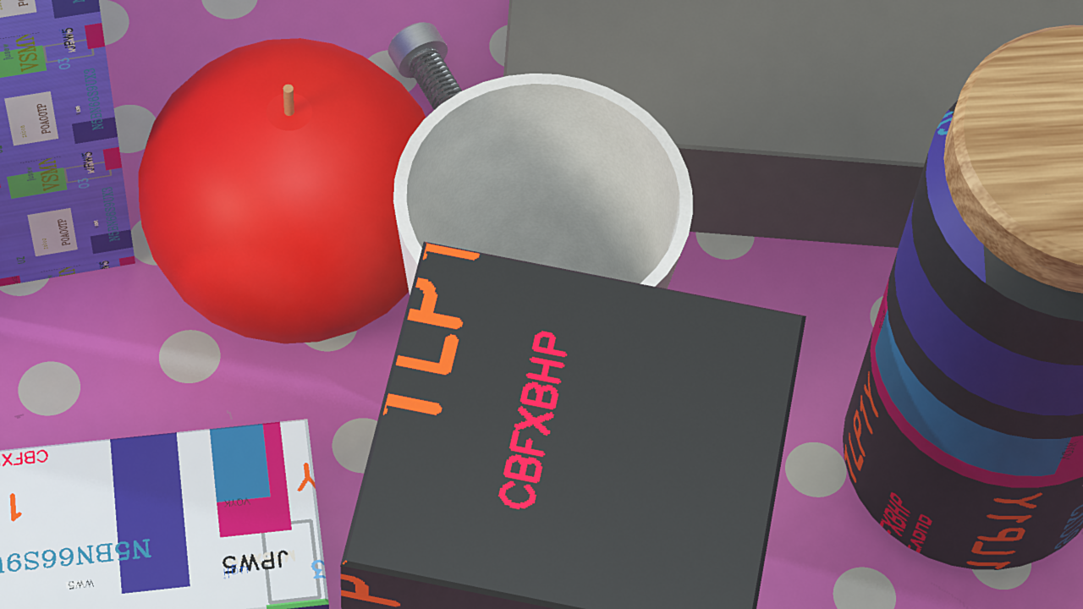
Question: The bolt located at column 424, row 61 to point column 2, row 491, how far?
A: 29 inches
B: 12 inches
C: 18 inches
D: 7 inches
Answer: D

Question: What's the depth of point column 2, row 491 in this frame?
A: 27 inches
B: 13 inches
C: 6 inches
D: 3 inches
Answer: A

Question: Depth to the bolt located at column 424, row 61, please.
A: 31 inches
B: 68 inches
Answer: A

